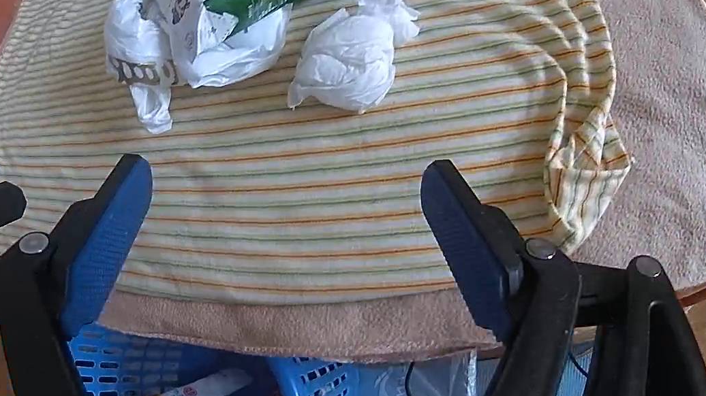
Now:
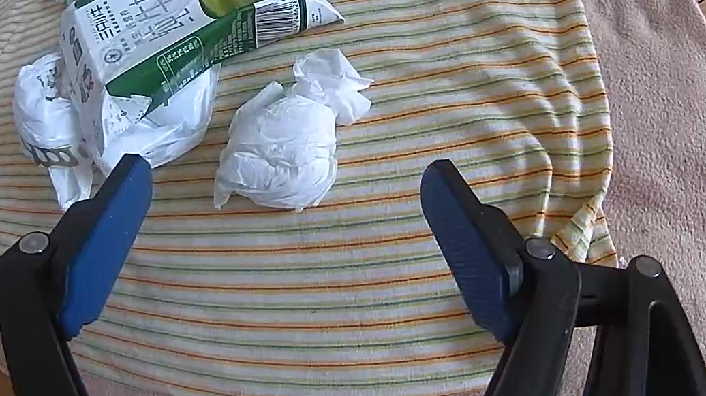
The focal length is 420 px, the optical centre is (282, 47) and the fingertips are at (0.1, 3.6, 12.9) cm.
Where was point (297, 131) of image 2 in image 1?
[365, 36]
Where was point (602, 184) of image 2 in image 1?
[608, 92]
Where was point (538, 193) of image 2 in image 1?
[557, 99]
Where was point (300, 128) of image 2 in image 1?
[367, 34]
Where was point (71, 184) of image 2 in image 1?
[151, 101]
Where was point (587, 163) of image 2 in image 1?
[595, 79]
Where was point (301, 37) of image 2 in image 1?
out of view
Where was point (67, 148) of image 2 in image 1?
[154, 65]
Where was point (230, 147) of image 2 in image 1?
[308, 53]
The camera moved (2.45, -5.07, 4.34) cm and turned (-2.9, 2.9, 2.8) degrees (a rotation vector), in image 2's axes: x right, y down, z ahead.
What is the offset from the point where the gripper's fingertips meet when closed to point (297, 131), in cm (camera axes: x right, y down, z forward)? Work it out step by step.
In image 1: (365, 36)
Lens distortion: small
With the camera's turn undone = (365, 36) rotated by (2.9, -2.9, -2.8) degrees = (342, 11)
Parallax in y = 11 - 131 = -120 px
Pixels from centre = 11 - 47 = -36 px
Depth = (focal length * move down - pixels from centre * move ahead) / parallax = (420 * (-5.07) - (-36) * 4.34) / (-120) = (-2129.4 - (-156.24)) / (-120) = -1973.16 / (-120) = 16.4 cm
Right of the camera = (x - centre x) * depth / focal length = (297 - 282) * 16.4 / 420 = 0.6 cm
Down from the camera = (y - centre y) * depth / focal length = (131 - 47) * 16.4 / 420 = 3.3 cm
From the fingertips = (right, down, depth) - fingertips = (0.6, 3.3, 16.4) - (0.1, 3.6, 12.9) = (0.5, -0.3, 3.5) cm
Between the fingers? no
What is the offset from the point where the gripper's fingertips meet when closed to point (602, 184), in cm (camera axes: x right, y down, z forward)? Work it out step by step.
In image 1: (608, 92)
Lens distortion: too large to triangulate
Estimated depth ≈ 12.9 cm
Right of the camera ≈ 13.2 cm
Down from the camera ≈ 5.7 cm
From the fingertips = (right, down, depth) - fingertips = (13.2, 5.7, 12.9) - (0.1, 3.6, 12.9) = (13.1, 2.1, 0.0) cm
Between the fingers? no
